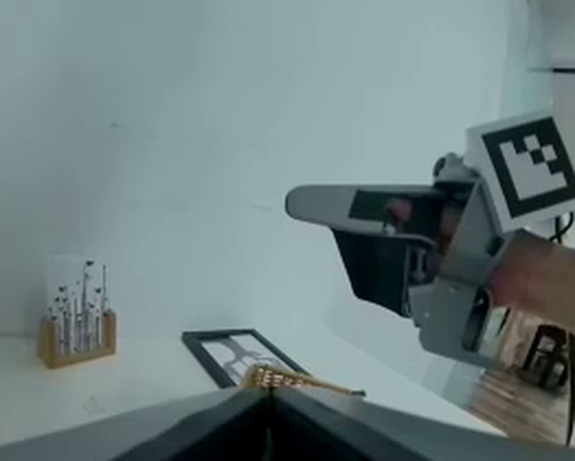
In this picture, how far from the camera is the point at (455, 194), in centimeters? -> Estimated at 18.3 cm.
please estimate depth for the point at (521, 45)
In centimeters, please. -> 140.4 cm or so.
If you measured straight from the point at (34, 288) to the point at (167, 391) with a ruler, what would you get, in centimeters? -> That's roughly 21.9 cm.
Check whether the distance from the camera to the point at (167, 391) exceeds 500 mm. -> No.
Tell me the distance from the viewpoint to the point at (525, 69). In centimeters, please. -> The camera is 149.9 cm from the point at (525, 69).
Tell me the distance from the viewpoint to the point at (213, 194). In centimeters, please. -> Approximately 50.2 cm.
